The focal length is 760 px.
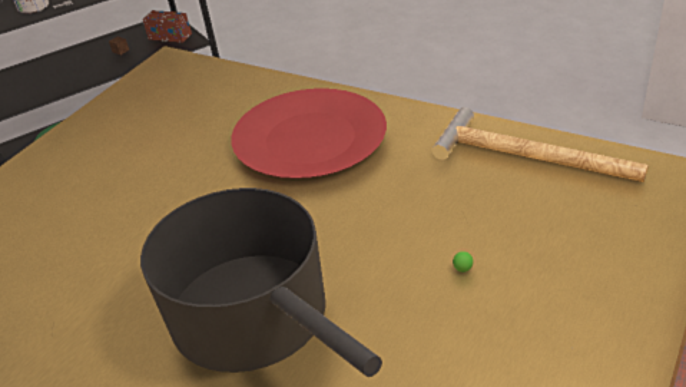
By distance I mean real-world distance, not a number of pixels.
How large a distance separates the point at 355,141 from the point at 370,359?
56.7cm

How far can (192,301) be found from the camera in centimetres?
96.8

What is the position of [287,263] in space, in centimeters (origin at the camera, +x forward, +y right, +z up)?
(100.5, -7.3, -9.2)

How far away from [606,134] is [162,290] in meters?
1.735

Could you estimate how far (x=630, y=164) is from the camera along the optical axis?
105.8cm

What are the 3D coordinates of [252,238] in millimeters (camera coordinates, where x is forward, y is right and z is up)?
(1004, -117, -59)

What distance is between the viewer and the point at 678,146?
221.0 centimetres

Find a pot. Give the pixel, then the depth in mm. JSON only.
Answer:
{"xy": [241, 265], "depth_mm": 1010}

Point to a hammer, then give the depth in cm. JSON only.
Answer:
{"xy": [532, 149], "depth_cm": 111.7}

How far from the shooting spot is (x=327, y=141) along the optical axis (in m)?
1.214

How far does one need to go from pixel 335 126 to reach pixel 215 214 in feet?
1.107

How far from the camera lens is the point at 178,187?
1.166 m

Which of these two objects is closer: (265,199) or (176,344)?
(176,344)

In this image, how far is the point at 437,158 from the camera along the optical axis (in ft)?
3.790

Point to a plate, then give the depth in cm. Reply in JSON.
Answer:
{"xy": [308, 132], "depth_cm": 123.8}

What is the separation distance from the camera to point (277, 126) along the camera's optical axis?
49.59 inches

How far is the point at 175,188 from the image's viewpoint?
45.82 inches

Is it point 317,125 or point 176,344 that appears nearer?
point 176,344

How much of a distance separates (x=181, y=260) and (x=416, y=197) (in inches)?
13.40

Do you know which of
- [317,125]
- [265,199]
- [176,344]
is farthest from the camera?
[317,125]
